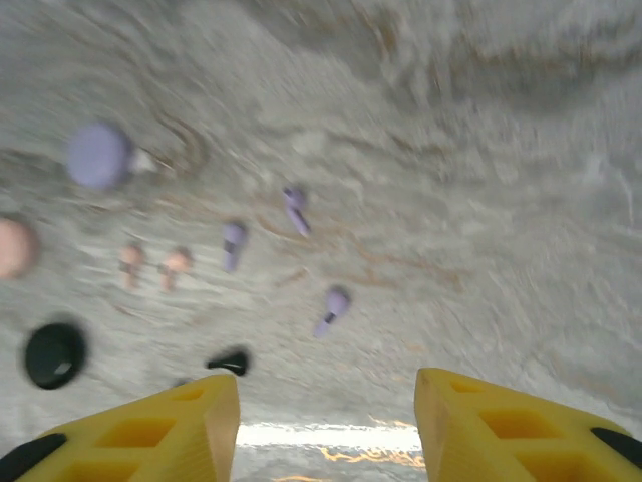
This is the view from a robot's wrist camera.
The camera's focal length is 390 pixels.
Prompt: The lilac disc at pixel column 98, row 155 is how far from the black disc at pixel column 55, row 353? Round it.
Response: ~15 centimeters

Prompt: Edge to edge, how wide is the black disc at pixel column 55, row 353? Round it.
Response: ~4 centimeters

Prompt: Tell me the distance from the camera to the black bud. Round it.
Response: ~26 centimeters

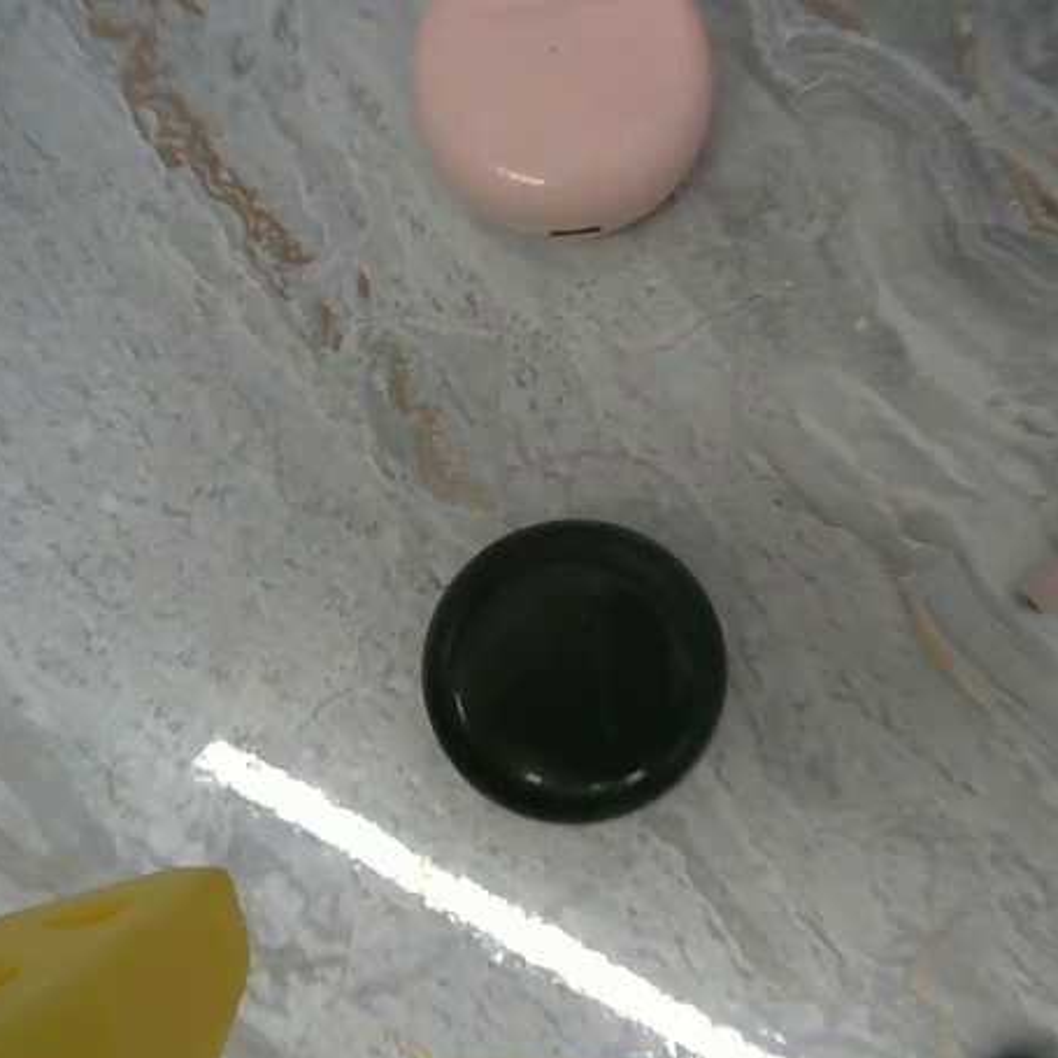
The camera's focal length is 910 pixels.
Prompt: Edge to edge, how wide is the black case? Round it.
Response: ~5 centimeters

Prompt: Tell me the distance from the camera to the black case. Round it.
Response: ~14 centimeters

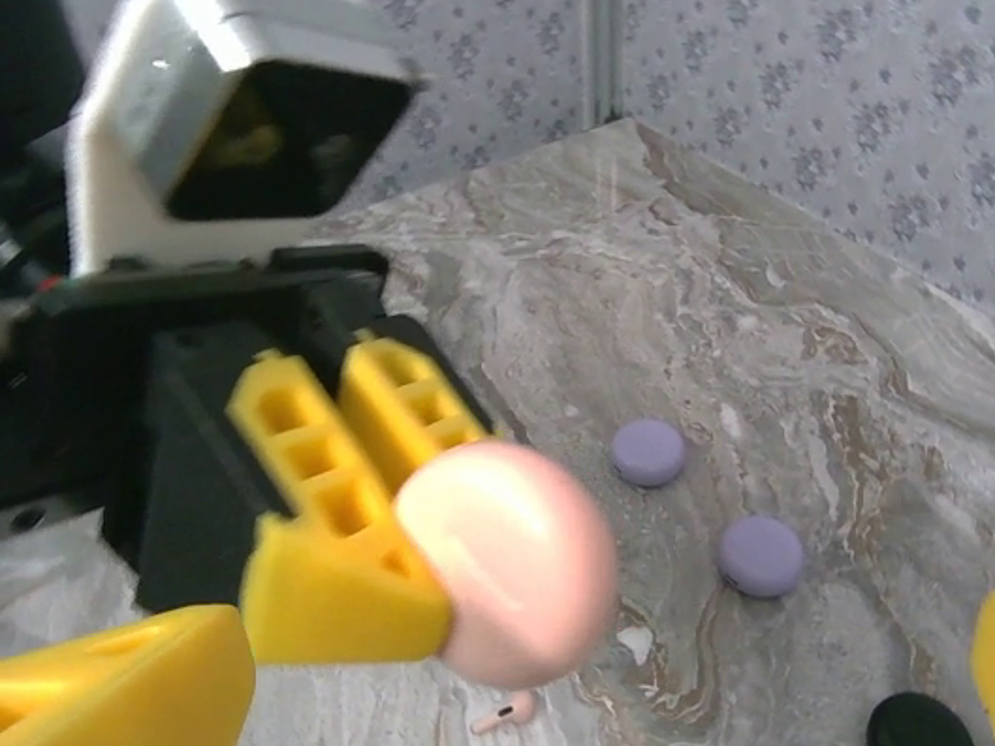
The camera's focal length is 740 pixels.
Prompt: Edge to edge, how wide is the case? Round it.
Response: ~3 centimeters

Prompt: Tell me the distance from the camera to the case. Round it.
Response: ~13 centimeters

